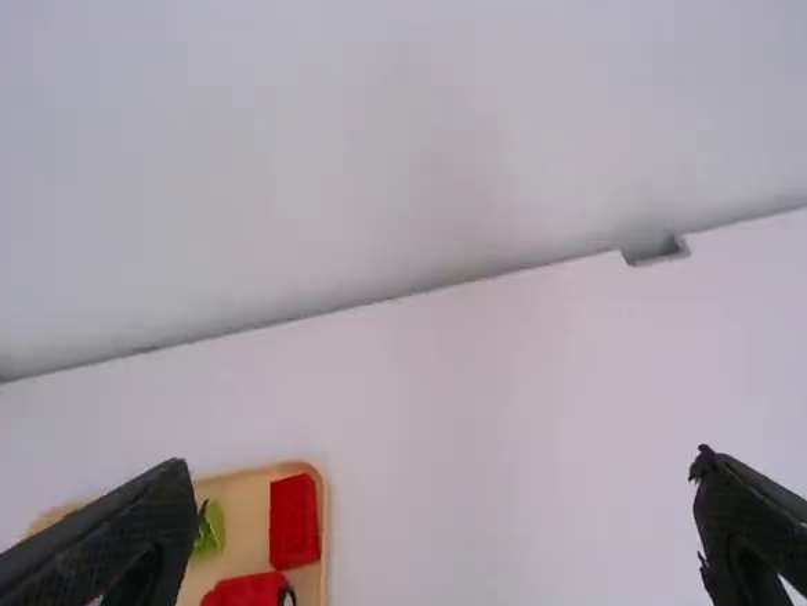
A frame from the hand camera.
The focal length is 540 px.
**Question:** Find the gripper-frame vertical offset from the pointing axis to the red rectangular block @ x=295, y=520. Use cm. Roughly is fine. Use signs: + is down.
**Answer:** 26

**Question:** From the wrist camera, does the red rectangular block @ x=295, y=520 show up left or right of the gripper?
**Answer:** left

**Question:** how much further does the gripper need to advance to be level with the red rectangular block @ x=295, y=520
Use cm. Roughly is fine.
**Answer:** 22

